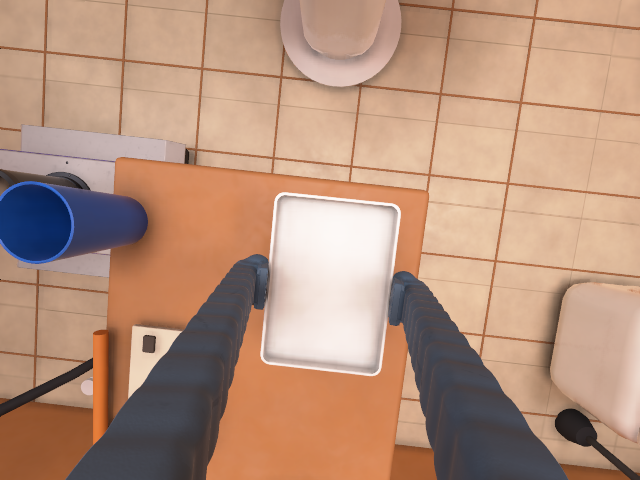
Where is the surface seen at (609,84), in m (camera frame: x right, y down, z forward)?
(1.070, -0.575, 1.116)

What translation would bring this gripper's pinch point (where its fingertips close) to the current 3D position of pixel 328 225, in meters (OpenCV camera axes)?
(0.000, -0.061, 0.001)

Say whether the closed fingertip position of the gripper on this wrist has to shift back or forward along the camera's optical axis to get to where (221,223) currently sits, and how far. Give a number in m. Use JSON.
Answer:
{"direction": "forward", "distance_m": 0.082}

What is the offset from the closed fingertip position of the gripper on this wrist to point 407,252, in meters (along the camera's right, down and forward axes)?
(0.102, -0.031, 0.080)

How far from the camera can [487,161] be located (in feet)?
3.763

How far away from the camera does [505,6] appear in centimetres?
110.1

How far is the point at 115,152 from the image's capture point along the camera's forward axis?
1041 millimetres

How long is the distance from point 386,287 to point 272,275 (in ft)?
0.373

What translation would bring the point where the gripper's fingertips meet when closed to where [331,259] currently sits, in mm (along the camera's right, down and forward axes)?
(3, -27, 4)

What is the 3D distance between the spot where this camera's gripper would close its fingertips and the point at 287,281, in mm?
42

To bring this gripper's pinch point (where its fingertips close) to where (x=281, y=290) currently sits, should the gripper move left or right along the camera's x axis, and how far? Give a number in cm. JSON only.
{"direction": "left", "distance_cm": 4.8}

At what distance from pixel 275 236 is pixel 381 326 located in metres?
0.139

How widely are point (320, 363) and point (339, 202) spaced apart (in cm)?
16.3

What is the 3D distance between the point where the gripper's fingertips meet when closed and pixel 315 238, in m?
0.050

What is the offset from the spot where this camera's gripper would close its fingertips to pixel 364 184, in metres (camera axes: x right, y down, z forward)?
(0.047, -0.116, 0.078)

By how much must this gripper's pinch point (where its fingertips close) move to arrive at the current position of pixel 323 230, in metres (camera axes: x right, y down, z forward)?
(-0.005, -0.056, 0.002)

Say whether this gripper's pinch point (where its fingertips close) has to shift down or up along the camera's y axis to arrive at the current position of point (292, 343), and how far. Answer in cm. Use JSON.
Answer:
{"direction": "down", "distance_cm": 6.0}

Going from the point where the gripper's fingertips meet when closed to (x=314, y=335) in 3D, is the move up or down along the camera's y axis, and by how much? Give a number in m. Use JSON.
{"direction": "down", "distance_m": 0.051}

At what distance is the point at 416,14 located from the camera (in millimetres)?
1109

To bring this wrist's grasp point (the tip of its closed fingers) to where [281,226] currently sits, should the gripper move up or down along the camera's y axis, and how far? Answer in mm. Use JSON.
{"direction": "up", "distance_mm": 60}
